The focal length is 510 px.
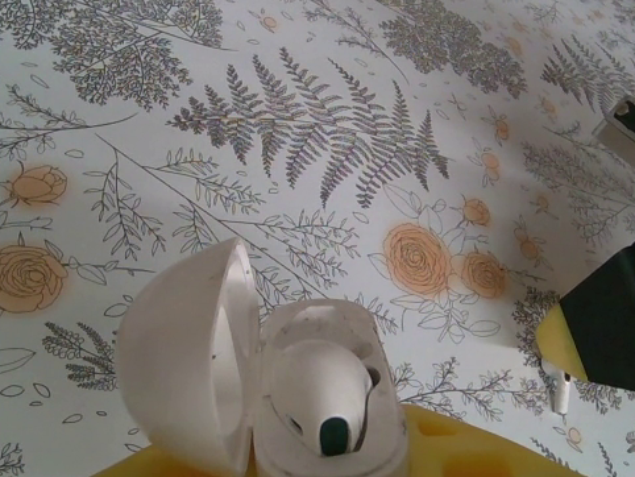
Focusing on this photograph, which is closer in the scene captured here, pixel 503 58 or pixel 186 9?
pixel 186 9

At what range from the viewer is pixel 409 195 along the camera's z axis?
0.28 meters

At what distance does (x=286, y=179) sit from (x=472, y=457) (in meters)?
0.20

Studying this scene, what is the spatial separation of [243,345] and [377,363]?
20 millimetres

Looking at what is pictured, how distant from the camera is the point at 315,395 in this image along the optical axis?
0.06 metres

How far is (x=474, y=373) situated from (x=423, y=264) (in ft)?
0.19

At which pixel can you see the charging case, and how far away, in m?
[324,440], 0.060 m

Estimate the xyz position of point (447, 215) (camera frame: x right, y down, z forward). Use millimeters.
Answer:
(72, -13, 284)

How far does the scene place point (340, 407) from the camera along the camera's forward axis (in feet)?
0.20

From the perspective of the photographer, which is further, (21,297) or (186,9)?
(186,9)

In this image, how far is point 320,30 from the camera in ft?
1.02

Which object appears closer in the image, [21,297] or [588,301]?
[21,297]

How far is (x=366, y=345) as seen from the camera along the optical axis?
0.08 metres

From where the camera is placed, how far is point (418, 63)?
1.097ft

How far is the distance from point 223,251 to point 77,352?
0.434ft

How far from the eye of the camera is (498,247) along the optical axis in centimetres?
28.9

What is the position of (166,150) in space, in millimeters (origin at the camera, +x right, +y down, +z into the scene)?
(-68, -40, 233)

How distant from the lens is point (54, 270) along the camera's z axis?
19.2 centimetres
